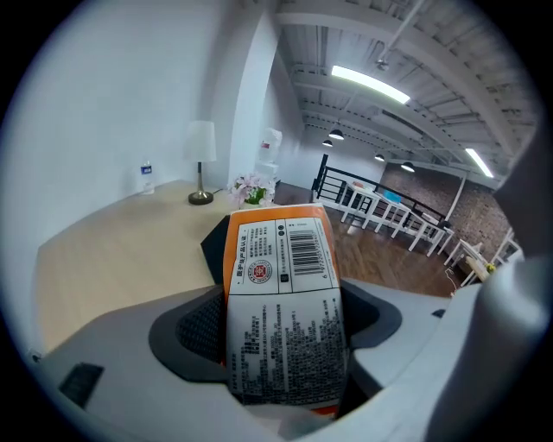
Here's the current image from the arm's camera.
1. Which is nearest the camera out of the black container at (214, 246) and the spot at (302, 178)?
The black container at (214, 246).
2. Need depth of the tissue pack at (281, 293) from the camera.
0.069 m.
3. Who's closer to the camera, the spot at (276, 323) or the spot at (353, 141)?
The spot at (276, 323).
